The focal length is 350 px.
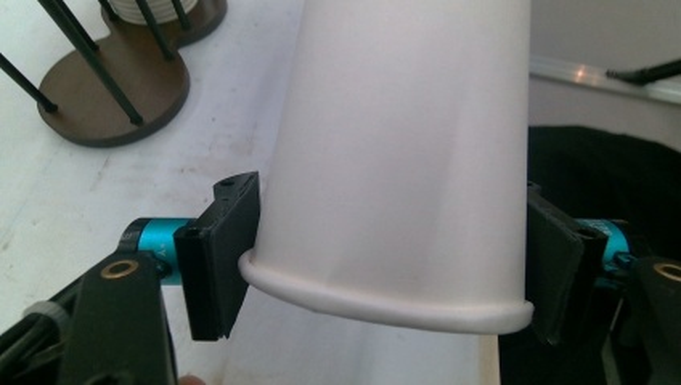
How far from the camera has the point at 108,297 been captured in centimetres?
6.0

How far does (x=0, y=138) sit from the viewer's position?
25.3 centimetres

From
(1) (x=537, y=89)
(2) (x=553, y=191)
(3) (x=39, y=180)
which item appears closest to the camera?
(3) (x=39, y=180)

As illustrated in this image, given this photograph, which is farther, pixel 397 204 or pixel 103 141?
pixel 103 141

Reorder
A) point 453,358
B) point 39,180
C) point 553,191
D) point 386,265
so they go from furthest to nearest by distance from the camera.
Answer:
point 553,191 > point 39,180 > point 453,358 > point 386,265

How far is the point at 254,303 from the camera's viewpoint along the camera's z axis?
0.21 meters

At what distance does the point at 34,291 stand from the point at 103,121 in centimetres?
11.9

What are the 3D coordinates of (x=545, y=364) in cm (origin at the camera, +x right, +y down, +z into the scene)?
(18.8, 15.9, 31.8)

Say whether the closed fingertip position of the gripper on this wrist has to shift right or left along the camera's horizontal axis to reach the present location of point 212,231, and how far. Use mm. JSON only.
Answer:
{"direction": "left", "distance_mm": 37}

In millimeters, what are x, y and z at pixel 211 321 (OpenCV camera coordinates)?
(-30, 30, 80)

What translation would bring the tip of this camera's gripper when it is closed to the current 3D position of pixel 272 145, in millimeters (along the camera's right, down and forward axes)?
(-60, -43, 144)

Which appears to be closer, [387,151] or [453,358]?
[387,151]

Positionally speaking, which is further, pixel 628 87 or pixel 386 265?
pixel 628 87

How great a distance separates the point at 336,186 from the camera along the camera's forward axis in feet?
0.23

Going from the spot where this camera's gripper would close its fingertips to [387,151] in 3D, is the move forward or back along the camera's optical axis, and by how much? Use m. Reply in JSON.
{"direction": "back", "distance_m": 0.043}

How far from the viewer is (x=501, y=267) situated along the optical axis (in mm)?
71

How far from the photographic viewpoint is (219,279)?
0.258 ft

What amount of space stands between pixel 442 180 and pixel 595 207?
373 mm

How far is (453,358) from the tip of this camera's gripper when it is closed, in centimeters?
13.2

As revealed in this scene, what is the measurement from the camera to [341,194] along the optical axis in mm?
71

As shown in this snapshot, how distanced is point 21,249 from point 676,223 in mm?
538

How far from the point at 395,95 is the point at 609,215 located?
384 mm

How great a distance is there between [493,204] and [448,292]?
0.02 meters

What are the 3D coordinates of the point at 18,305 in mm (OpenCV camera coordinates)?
(-187, 66, 201)

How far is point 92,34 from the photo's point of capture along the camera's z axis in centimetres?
30.4

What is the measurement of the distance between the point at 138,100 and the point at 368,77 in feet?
0.81

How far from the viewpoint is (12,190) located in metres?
0.23
